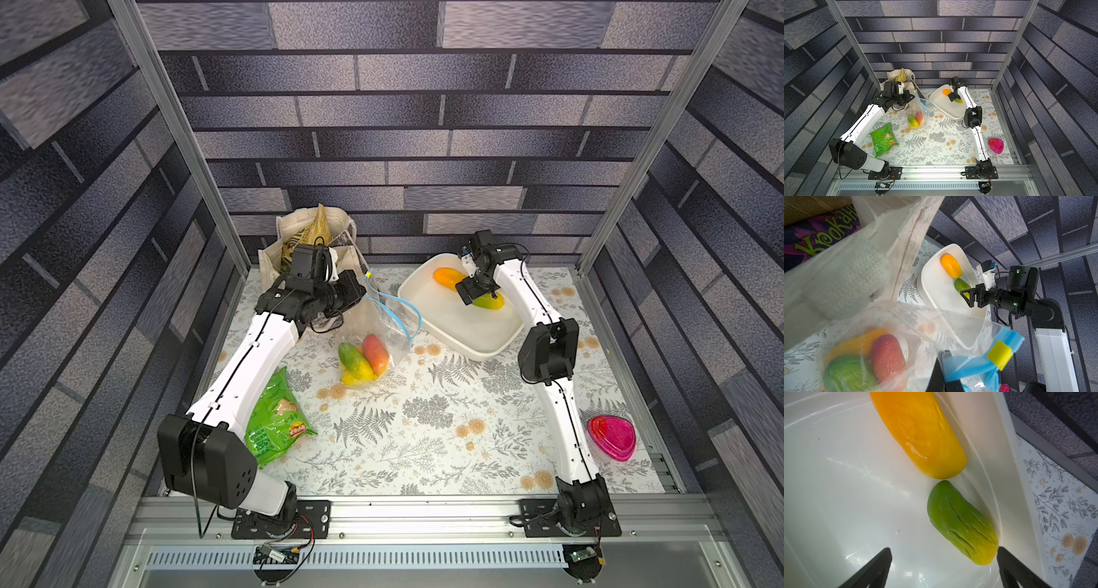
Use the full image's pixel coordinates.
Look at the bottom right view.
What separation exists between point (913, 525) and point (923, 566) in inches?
2.42

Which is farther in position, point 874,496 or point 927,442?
point 874,496

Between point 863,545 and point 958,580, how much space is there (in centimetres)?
15.0

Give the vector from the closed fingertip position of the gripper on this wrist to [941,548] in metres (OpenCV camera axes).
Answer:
(-0.002, 0.031, 0.070)

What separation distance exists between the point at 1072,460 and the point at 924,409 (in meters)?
0.326

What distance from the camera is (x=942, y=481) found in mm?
129

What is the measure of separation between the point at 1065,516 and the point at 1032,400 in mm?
220

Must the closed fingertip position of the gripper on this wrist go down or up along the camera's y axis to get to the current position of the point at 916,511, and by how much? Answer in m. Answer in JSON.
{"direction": "up", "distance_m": 0.023}

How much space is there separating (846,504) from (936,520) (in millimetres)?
114

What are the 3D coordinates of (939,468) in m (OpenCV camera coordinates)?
(-0.003, -0.022, 0.117)

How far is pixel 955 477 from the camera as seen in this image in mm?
152

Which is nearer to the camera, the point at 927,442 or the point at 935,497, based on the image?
the point at 927,442

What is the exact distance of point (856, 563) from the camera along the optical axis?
145 mm

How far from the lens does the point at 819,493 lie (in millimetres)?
128

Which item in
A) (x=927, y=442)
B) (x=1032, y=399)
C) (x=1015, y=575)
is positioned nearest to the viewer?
(x=1015, y=575)

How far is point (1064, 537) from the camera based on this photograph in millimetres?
231

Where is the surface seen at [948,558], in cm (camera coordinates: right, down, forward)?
(0.9, 9.8, 17.0)

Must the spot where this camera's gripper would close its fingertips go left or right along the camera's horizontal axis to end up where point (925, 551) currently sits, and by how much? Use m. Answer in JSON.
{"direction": "left", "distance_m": 0.026}

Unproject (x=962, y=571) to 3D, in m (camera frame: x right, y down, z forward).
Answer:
(0.031, 0.121, 0.177)

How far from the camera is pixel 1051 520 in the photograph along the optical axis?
0.220 meters

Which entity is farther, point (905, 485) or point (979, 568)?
point (979, 568)

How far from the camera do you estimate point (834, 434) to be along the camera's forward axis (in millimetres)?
125

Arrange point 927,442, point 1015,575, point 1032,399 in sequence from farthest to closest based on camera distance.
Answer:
point 1032,399
point 927,442
point 1015,575

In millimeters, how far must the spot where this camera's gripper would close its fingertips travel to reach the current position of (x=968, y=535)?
39

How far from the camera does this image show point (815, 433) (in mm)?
121

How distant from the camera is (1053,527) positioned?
22.2 centimetres

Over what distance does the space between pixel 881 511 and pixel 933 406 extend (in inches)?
5.03
